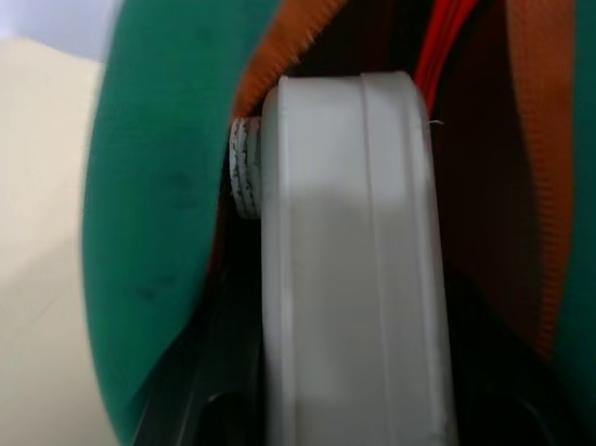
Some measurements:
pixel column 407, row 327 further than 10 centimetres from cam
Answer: no
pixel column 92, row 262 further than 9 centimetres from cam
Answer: no
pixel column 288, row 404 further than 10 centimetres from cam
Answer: no
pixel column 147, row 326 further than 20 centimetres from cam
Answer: no
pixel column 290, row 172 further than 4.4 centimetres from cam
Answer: yes
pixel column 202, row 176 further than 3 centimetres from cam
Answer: yes
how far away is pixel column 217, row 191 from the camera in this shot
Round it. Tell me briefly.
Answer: About 7 centimetres from the camera.
